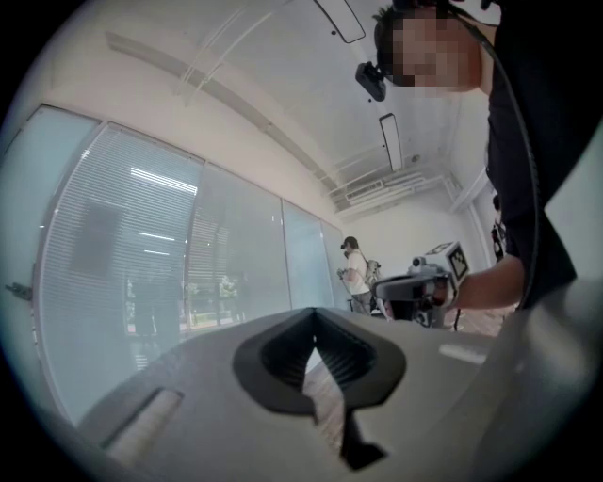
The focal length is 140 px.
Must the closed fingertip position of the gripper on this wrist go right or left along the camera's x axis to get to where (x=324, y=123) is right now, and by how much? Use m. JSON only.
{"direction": "right", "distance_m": 0.300}

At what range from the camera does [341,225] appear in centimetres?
348.6

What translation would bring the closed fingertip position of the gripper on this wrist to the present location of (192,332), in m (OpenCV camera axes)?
(-0.741, 0.560, 0.579)

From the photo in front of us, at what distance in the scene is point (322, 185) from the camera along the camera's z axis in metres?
3.235

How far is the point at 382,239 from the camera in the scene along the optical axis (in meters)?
2.969

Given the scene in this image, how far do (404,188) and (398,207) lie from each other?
1.835 feet

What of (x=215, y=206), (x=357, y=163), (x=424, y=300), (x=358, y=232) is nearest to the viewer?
(x=424, y=300)

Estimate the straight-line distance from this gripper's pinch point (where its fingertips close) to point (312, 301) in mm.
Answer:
1812

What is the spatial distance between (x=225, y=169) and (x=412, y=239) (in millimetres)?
3407

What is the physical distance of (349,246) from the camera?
67.35 inches

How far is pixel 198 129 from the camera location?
1029 millimetres

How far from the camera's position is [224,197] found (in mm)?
1181

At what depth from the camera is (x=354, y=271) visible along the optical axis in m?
1.555

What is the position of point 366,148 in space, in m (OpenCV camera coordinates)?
(1.146, -1.710, 2.278)

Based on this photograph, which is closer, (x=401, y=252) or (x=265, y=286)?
(x=265, y=286)

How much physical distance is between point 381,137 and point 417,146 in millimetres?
694

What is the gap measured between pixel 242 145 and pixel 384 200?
2.895 metres

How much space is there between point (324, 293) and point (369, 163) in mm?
2673

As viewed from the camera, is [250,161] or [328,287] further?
[328,287]

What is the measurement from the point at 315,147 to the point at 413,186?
2.097 m

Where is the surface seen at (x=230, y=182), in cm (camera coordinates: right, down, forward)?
(-73.9, -57.2, 126.9)

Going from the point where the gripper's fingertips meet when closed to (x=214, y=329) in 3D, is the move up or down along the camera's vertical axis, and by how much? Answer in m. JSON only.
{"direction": "down", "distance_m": 0.582}

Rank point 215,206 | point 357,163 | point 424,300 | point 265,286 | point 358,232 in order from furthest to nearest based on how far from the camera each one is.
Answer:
1. point 358,232
2. point 357,163
3. point 265,286
4. point 215,206
5. point 424,300

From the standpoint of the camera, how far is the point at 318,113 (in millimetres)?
1667

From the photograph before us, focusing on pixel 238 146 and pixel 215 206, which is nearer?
pixel 215 206

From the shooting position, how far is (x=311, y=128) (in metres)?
1.913

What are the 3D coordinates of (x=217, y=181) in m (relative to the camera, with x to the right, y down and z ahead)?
(-0.812, -0.542, 1.148)
